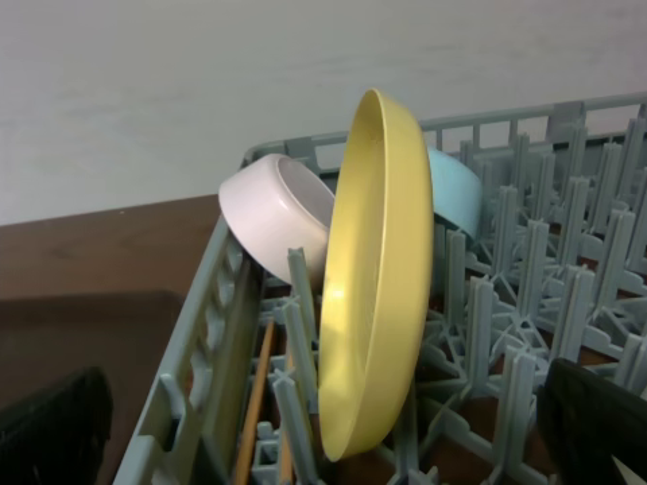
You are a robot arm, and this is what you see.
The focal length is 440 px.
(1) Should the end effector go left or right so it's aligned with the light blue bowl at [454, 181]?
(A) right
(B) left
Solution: A
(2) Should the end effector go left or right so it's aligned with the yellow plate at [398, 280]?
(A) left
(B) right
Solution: B
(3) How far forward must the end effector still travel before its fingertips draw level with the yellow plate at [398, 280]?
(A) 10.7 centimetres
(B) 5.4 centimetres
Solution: B
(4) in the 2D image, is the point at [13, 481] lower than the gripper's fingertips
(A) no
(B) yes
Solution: B
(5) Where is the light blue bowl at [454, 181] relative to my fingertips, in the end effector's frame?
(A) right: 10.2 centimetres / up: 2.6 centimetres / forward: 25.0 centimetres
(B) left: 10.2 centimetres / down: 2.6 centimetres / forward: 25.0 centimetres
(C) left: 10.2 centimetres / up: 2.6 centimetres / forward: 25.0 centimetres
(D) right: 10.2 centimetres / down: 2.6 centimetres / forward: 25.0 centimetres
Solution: D
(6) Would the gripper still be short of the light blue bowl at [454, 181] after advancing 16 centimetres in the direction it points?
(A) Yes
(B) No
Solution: A
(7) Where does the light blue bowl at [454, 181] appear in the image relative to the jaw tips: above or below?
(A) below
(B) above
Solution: B
